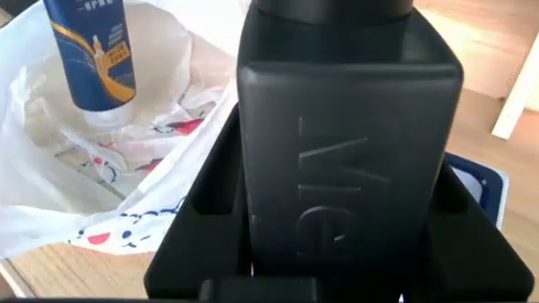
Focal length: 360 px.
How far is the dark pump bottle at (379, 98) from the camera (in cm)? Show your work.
Actual span ~ 3.3 cm
Edge pixels: (239, 98), (457, 98)
Span in pixels = 457 - 239 = 218 px
Depth = focal length * actual span / span in pixels = 360 * 3.3 / 218 = 5.4 cm
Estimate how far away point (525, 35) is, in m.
0.43
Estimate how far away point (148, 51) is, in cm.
40.8
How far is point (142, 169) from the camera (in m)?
0.31
